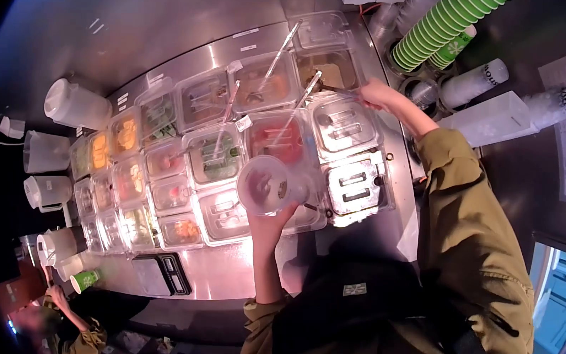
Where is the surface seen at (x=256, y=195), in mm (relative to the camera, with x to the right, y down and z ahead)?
(-45, 31, 369)

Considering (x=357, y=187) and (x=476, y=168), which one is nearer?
(x=476, y=168)

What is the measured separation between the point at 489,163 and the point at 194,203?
3.049ft

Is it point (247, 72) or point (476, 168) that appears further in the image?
point (247, 72)

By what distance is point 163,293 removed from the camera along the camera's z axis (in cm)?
57.7

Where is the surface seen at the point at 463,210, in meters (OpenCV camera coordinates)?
(0.238, 0.048, 0.217)

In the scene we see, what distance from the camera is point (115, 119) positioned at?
602mm

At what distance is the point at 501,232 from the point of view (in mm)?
157

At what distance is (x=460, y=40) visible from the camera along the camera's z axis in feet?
1.146

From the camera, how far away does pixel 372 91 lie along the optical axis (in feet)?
1.197

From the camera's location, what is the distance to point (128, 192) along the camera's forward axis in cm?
61.4

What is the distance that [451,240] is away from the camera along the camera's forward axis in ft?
0.734

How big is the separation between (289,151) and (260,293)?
34.4 centimetres

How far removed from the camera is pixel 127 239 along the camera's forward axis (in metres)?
0.608

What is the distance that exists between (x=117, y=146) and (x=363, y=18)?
93.1 centimetres

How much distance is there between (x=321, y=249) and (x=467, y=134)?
46.6 centimetres

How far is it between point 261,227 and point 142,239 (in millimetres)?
520

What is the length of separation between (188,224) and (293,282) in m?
0.377

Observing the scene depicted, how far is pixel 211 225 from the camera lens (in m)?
0.600

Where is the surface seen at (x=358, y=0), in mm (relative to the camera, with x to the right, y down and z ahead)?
(184, -466, 412)

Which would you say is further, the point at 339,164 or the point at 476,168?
the point at 339,164
